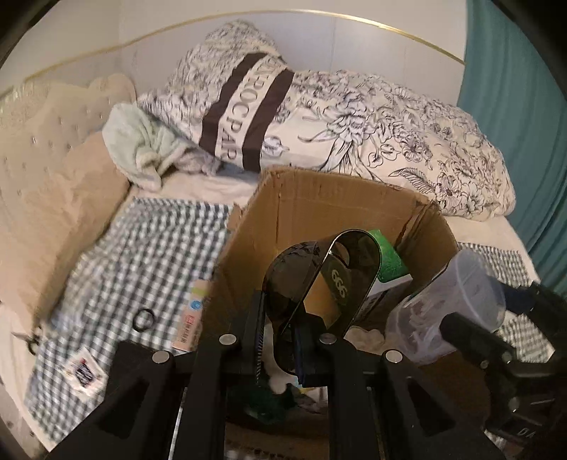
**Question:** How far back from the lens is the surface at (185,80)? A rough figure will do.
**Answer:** 50 centimetres

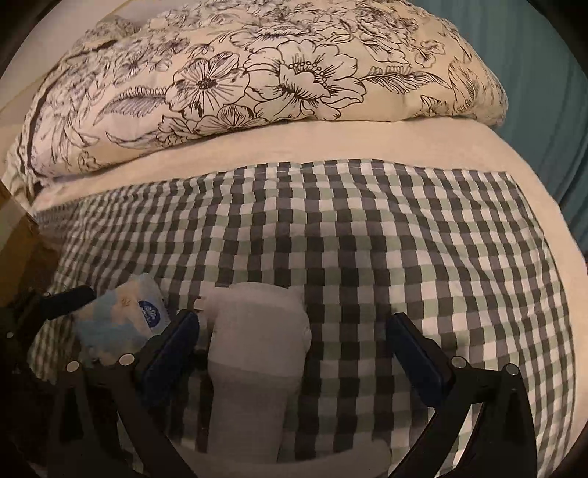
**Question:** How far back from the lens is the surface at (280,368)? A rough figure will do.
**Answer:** 8 centimetres

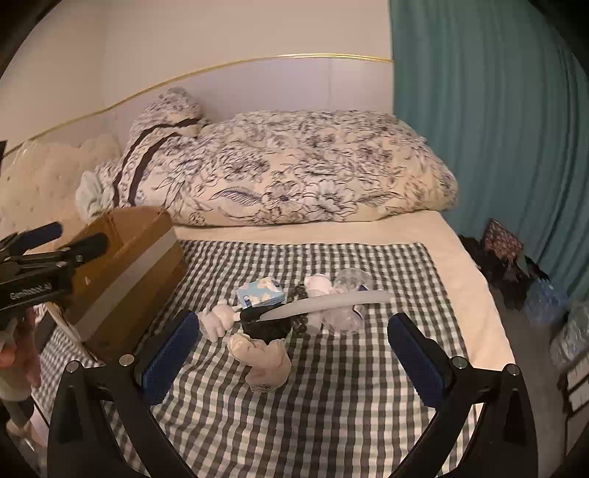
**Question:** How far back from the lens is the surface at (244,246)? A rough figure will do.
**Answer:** 51 centimetres

